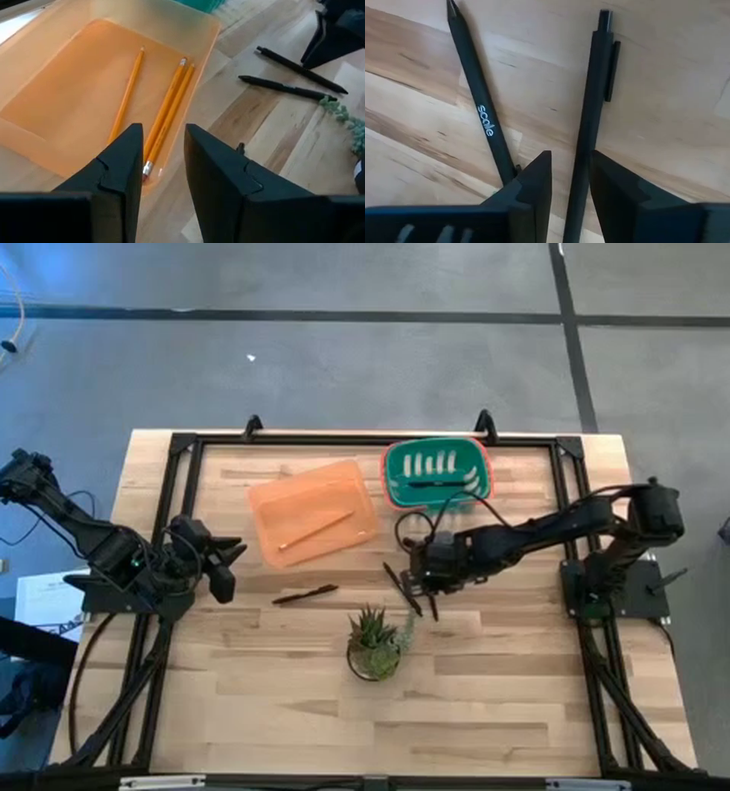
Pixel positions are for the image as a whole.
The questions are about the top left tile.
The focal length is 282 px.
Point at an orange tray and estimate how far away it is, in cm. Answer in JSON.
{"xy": [19, 43], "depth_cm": 28.8}
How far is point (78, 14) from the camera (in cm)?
37.9
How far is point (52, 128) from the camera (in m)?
0.292
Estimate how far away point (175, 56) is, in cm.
39.8
